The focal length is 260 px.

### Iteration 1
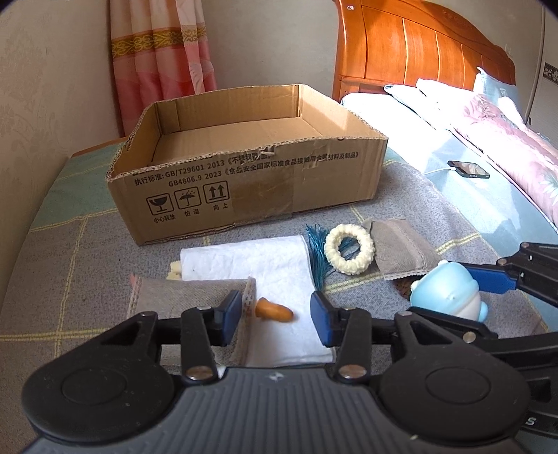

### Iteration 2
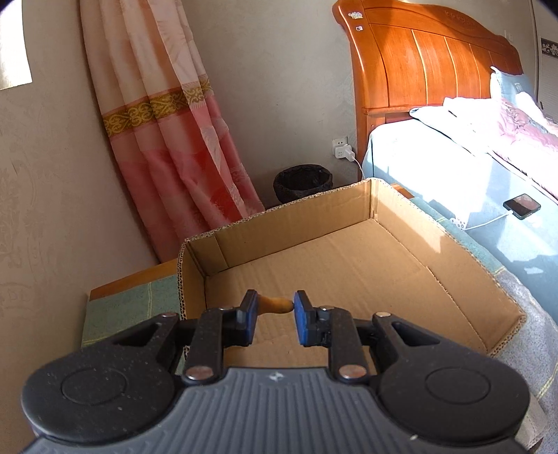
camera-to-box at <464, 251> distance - 189 mm

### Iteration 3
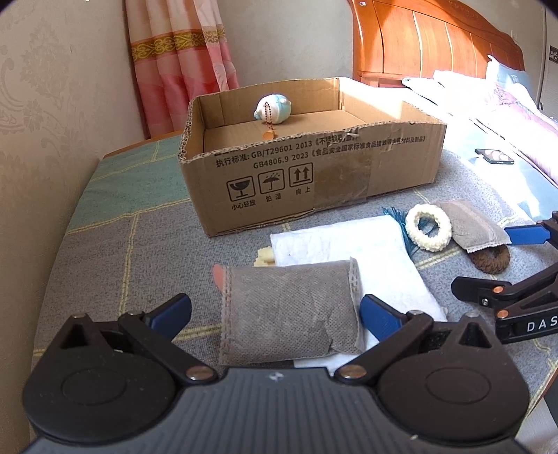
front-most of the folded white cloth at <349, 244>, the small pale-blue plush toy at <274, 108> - the folded white cloth
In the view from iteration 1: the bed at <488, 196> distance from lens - 504 mm
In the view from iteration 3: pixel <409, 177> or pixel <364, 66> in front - pixel <409, 177>
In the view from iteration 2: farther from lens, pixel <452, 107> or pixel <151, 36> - pixel <452, 107>
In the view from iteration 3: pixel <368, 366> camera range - 58 mm
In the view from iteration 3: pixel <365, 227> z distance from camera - 181 mm
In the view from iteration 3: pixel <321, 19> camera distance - 903 mm
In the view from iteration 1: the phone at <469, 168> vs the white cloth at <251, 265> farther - the phone
